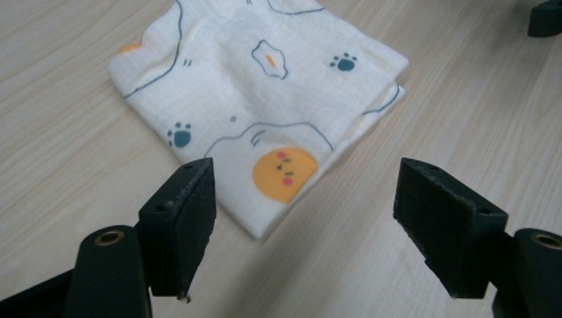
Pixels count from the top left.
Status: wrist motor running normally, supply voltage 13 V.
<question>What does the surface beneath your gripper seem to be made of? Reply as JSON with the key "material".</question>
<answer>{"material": "wood or wood-effect laminate"}</answer>
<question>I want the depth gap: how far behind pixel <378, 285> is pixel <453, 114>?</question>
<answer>1.8 inches</answer>
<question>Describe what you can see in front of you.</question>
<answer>A folded white cloth lies on a pale surface with a wood grain. It is printed with blue paw prints, wavy lines and yellow-orange egg designs, one of which has a little face. Two black gripper fingers reach in from the left and right, with one corner of the cloth pointing towards the space between them.</answer>
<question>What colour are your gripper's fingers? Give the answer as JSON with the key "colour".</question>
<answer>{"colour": "black"}</answer>
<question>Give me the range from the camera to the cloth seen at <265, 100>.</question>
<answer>6.9 inches</answer>
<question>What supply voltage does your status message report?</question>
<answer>13 V</answer>
